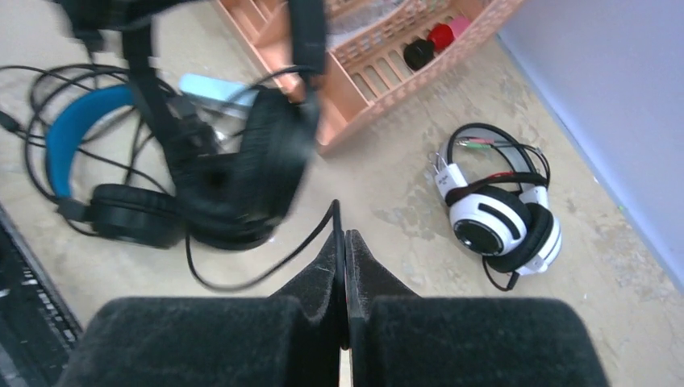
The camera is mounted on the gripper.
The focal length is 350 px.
which way does the slim all-black headphones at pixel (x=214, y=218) need to move to get to the white-and-black headset? left or right?
right

Keeping the slim all-black headphones where it is, which way must the peach desk organizer at pixel (x=371, y=81) be moved to reach it, right or left?
left

in the photo, does the slim all-black headphones have to go down or up to get to the peach desk organizer at pixel (x=371, y=81)?
up

To head to the peach desk organizer at pixel (x=371, y=81), should the white-and-black headset move down or up in the image?
up

To end up at the peach desk organizer at pixel (x=371, y=81), does the slim all-black headphones have to move farther from the camera or closer to it?
farther

With respect to the slim all-black headphones, where is the white-and-black headset in depth from the camera: closer or farther?
farther

